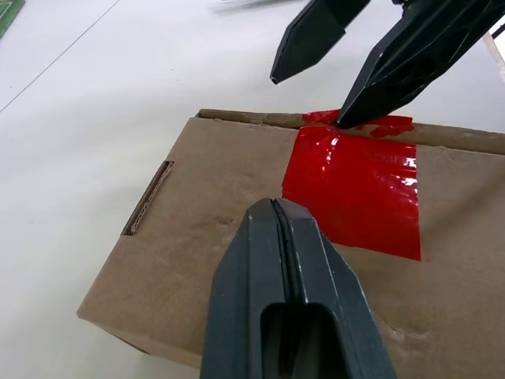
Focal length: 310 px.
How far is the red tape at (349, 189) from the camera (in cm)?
10.8
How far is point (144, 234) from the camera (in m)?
0.111
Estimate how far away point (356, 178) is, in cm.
11.5
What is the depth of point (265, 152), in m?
0.126
